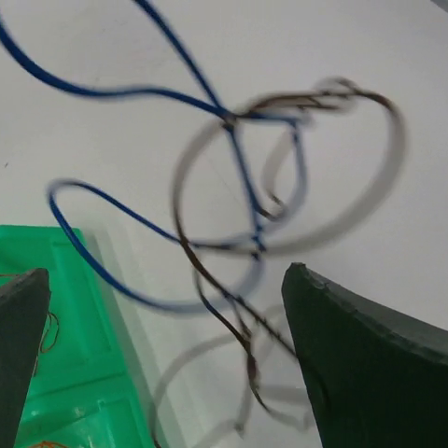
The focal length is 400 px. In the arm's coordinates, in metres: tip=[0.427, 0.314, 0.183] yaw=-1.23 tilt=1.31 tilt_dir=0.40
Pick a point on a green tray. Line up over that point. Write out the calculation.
Green tray: pixel (79, 428)
Spot straight below the gripper: (219, 342)
Offset right in the image ≈ -0.104 m
Offset up in the image ≈ -0.057 m
Image right, in the arm's axes = (cos(yaw), sin(yaw)) = (cos(-1.23), sin(-1.23)) = (0.334, -0.942)
Image up, in the arm's axes = (-sin(yaw), cos(yaw)) = (0.942, 0.334)
Move = offset right * image right + offset up * image up = -0.104 * (0.334, -0.942) + (-0.057) * (0.942, 0.334) = (-0.088, 0.079) m
New position = tip + move = (0.427, 0.314) + (-0.088, 0.079) = (0.339, 0.393) m
Distance to move = sqrt((-0.088)^2 + 0.079^2) = 0.118 m
Lined up already (within 0.02 m)? 0.118 >= 0.02, so no
